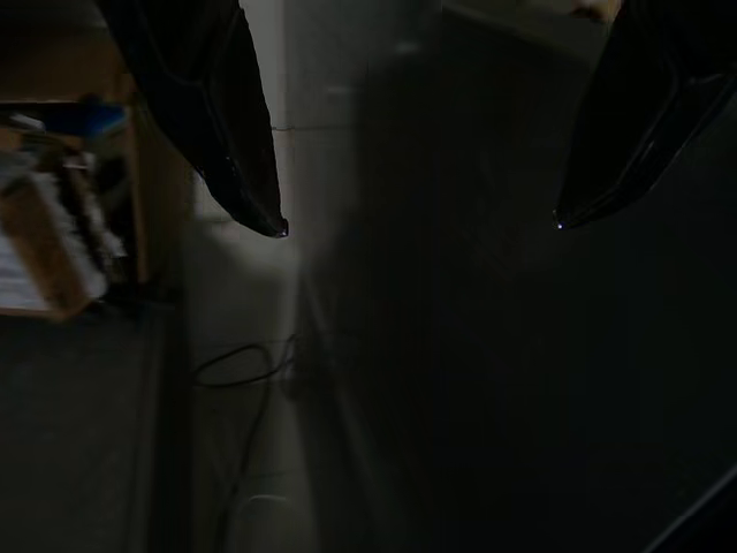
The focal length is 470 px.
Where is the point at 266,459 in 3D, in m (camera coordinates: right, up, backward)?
(-0.172, -0.316, -0.784)

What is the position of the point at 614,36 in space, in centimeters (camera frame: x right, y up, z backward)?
(4.5, 4.3, -8.4)

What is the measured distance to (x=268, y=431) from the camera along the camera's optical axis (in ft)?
2.610

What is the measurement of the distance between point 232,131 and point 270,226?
26 mm

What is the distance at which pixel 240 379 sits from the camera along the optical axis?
834mm

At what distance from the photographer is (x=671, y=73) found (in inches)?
2.75

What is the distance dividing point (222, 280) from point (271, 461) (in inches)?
13.16

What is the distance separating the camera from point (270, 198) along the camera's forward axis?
0.315ft

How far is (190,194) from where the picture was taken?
0.793 m

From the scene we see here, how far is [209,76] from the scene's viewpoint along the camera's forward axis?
2.62 inches

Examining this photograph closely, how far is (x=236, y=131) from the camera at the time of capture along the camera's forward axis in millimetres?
79

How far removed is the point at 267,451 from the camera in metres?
0.788

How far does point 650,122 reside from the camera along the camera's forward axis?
7.6 cm

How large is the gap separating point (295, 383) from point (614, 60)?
0.774 meters

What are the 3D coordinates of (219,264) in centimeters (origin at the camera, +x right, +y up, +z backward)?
(-27.9, 1.2, -87.0)
